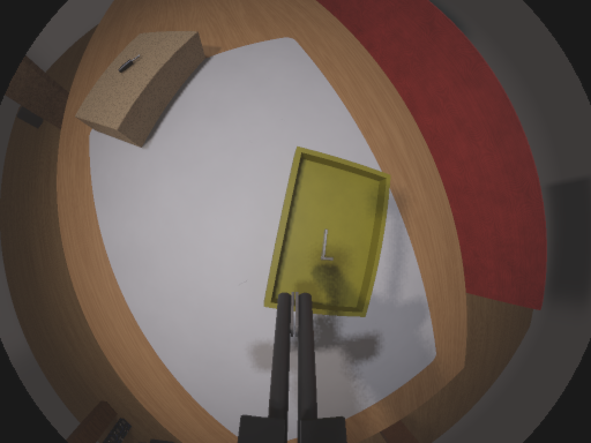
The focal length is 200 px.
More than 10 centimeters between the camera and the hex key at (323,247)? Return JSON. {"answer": true}
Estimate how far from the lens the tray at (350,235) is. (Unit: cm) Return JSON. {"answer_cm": 22.3}
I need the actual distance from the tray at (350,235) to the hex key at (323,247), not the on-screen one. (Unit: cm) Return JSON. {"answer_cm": 3.6}
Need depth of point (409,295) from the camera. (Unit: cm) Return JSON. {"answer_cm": 23.5}
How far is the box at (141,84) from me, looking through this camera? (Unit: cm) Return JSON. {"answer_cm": 14.2}
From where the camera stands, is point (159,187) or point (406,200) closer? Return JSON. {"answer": "point (159,187)"}
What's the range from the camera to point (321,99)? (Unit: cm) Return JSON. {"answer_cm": 23.2}
